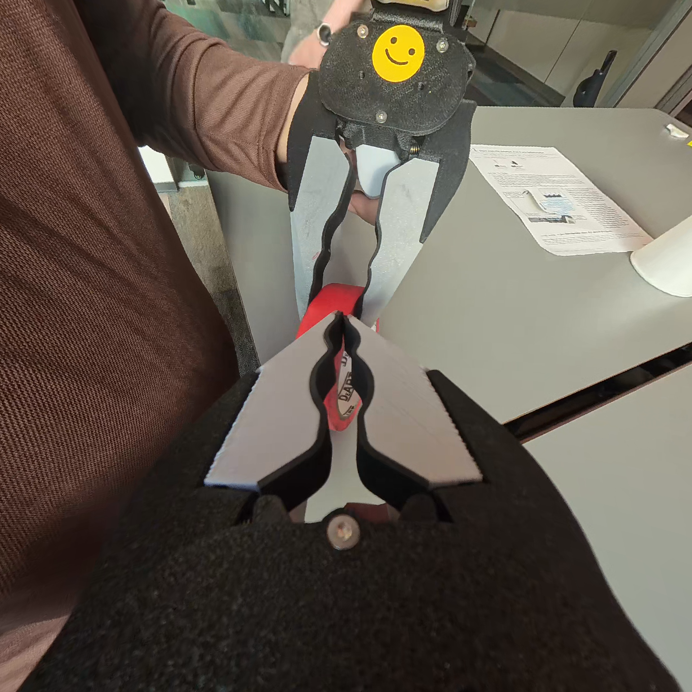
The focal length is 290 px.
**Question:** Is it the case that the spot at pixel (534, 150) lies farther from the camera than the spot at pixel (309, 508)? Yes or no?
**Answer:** yes

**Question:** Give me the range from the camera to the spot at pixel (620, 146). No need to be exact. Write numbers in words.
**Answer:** sixty-two centimetres

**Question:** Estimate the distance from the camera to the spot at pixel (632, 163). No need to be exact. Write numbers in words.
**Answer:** fifty-eight centimetres

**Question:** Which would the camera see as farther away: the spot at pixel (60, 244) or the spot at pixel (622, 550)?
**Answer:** the spot at pixel (622, 550)

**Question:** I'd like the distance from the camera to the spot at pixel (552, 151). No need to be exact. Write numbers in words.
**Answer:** fifty-five centimetres

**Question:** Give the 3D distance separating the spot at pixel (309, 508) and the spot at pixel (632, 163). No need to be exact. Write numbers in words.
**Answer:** eighty-five centimetres

